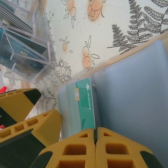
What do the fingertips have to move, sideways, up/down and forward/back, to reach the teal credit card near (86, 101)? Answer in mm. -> 7 to the left, 14 up, 21 forward
